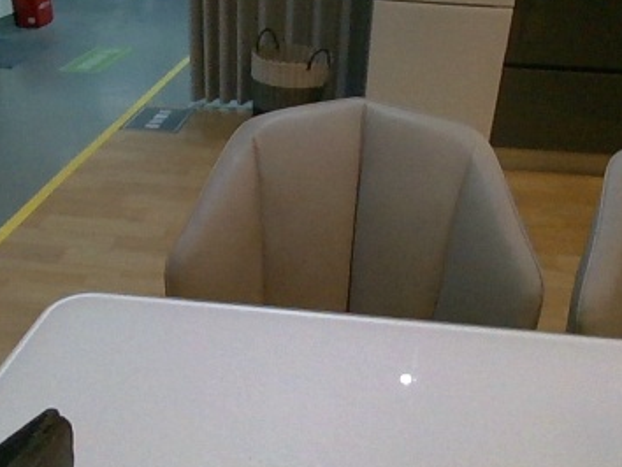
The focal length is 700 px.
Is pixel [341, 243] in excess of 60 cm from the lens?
Yes.
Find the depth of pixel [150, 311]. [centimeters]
81.1 cm.
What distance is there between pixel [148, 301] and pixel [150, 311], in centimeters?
2.4 cm.
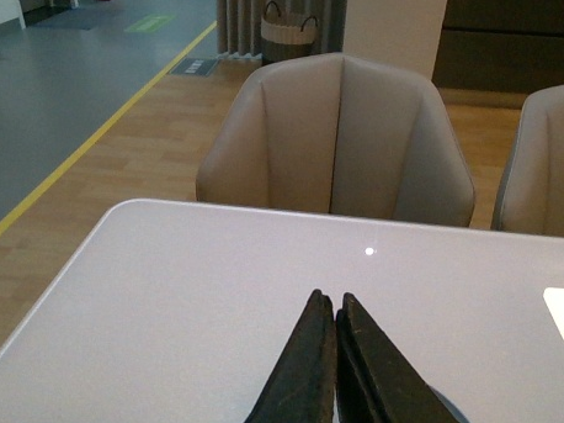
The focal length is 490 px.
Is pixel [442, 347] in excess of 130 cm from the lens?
No.
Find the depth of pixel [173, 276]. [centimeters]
64.2 cm.
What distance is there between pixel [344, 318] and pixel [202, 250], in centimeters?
61.6 cm.
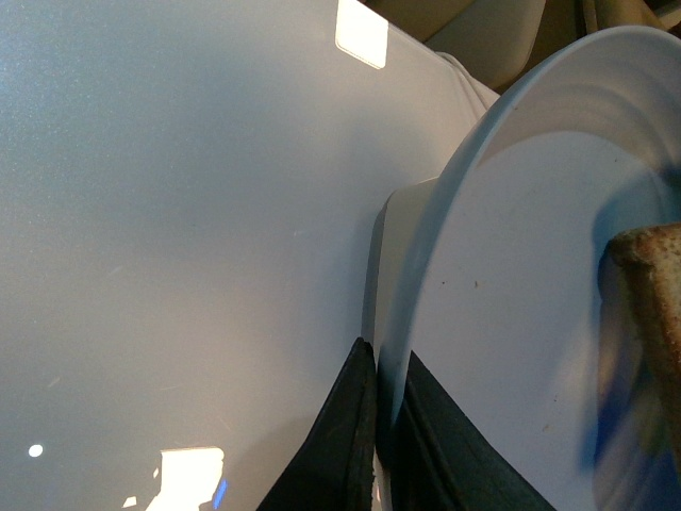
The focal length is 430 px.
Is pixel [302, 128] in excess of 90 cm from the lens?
No.
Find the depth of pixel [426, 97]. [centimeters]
58.0 cm.
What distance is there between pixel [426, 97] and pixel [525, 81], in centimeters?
53.0 cm.
